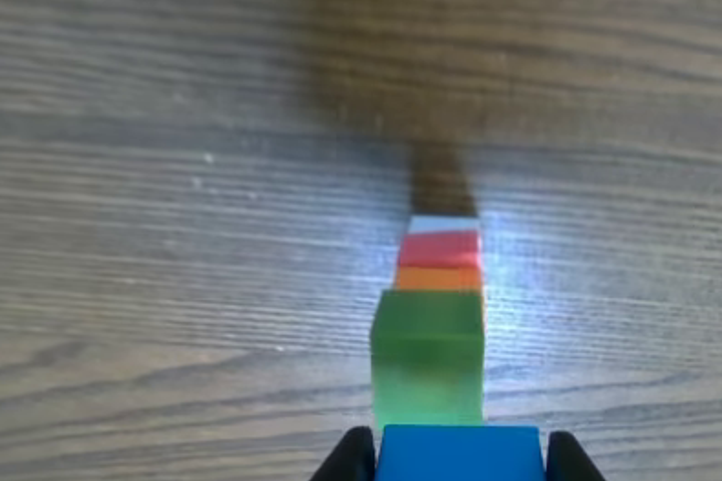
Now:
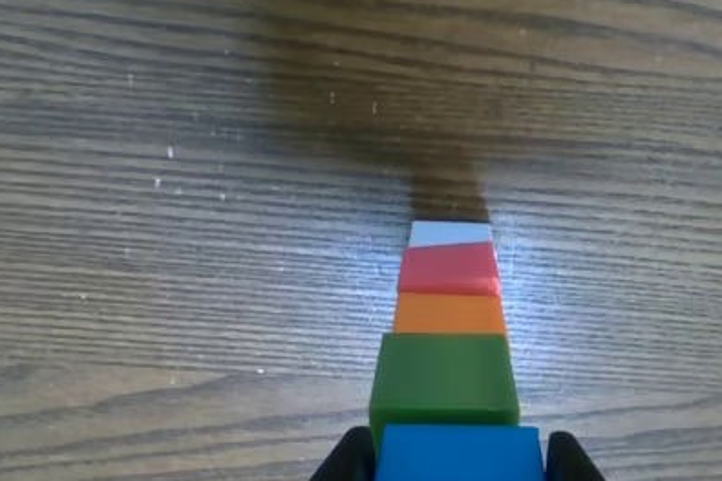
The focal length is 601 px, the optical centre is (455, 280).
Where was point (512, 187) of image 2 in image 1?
[496, 187]
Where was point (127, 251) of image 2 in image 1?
[169, 242]
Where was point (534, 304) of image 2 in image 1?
[517, 289]
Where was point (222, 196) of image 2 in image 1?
[251, 195]
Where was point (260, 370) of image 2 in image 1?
[280, 348]
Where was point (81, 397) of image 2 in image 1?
[124, 372]
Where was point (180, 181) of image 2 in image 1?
[215, 182]
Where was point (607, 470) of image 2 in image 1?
[589, 445]
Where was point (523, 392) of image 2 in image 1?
[511, 369]
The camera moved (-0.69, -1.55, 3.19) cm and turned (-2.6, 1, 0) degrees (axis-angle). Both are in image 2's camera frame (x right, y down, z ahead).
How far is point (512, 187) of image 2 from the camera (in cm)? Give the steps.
Same point in image 1: (496, 187)
Lens distortion: small
With the camera's turn undone = (496, 187) rotated by (2.6, -1, 0) degrees = (486, 159)
Shift in y = 159 - 187 = -28 px
Pixels from centre = 159 - 280 = -121 px
Depth = (focal length × move down - pixels from centre × move ahead) / shift = (601 × (-1.55) - (-121) × 3.19) / (-28) = (-931.55 - (-385.99)) / (-28) = -545.56 / (-28) = 19.5 cm
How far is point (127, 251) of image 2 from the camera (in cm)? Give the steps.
Same point in image 1: (169, 242)
Lens distortion: small
With the camera's turn undone = (169, 242) rotated by (2.6, -1, 0) degrees = (155, 214)
Shift in y = 214 - 251 = -37 px
Pixels from centre = 214 - 280 = -66 px
Depth = (focal length × move down - pixels from centre × move ahead) / shift = (601 × (-1.55) - (-66) × 3.19) / (-37) = (-931.55 - (-210.54)) / (-37) = -721.01 / (-37) = 19.5 cm
